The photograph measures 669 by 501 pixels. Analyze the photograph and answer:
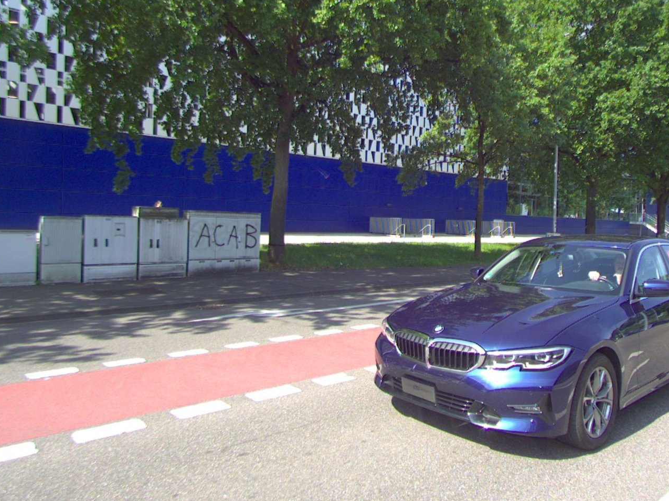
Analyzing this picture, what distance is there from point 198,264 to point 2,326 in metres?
5.67

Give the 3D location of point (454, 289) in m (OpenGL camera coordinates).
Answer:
(1.11, -0.34, -4.78)

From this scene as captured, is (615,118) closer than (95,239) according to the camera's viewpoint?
No

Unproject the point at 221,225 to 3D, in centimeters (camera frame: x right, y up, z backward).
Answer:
(-292, 64, -1381)

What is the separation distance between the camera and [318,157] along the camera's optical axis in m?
33.3

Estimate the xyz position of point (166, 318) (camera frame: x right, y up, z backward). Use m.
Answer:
(-2.76, -1.07, -8.83)

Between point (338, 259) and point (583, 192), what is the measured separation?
50.1 feet

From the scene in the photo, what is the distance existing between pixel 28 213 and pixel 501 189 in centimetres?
3563

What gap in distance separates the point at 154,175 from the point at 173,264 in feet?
51.3

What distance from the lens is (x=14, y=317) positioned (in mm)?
8535

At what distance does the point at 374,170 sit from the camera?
36.2 meters

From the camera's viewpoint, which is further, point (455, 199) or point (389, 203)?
point (455, 199)

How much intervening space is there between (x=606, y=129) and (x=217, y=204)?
20552 mm

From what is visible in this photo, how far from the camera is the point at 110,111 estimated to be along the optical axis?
46.7ft

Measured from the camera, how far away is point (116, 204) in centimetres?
2630

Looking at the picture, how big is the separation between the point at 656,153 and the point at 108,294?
2549 cm

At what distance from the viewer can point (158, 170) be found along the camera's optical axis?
89.8 feet

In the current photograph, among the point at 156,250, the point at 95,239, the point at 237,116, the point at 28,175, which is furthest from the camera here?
the point at 28,175

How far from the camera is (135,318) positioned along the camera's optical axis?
8.80 m

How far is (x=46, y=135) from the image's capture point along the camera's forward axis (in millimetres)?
24319

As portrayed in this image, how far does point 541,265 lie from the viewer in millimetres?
5872

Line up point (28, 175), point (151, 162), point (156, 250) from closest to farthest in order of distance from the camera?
point (156, 250) → point (28, 175) → point (151, 162)

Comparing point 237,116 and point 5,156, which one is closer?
point 237,116
